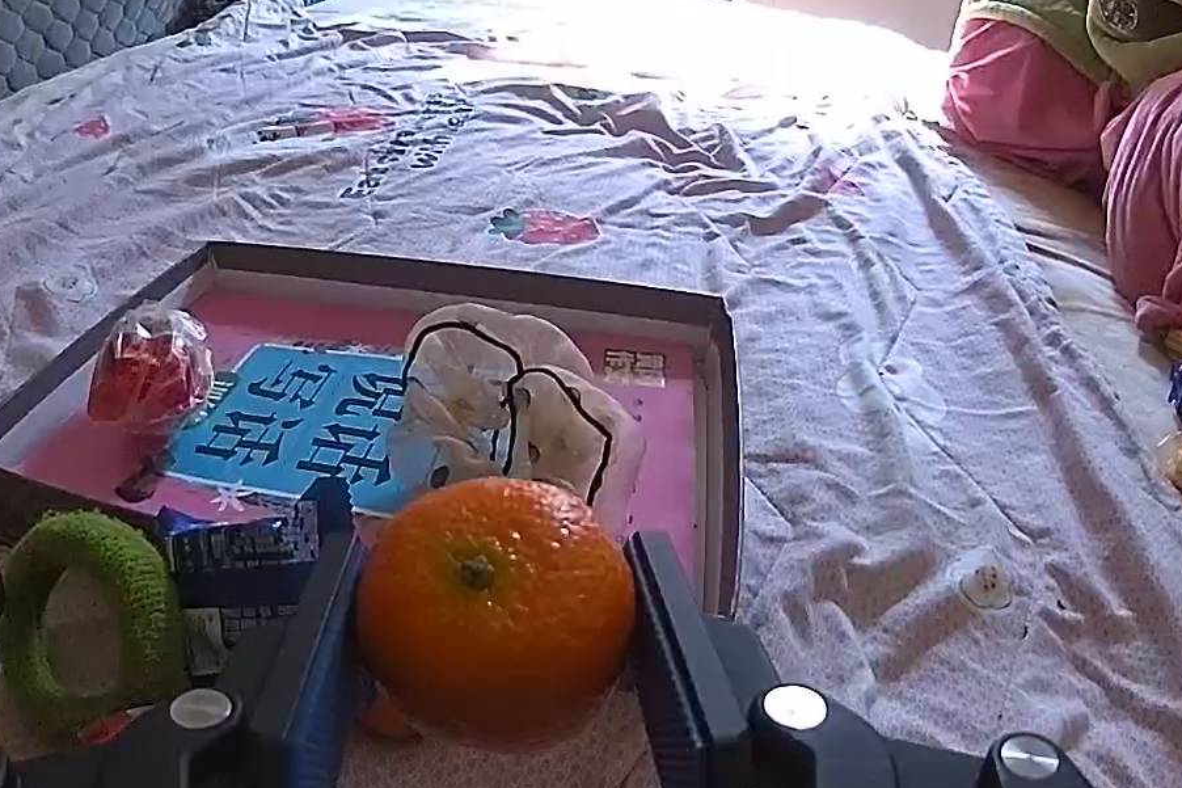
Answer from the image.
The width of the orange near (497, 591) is 3.6 centimeters.
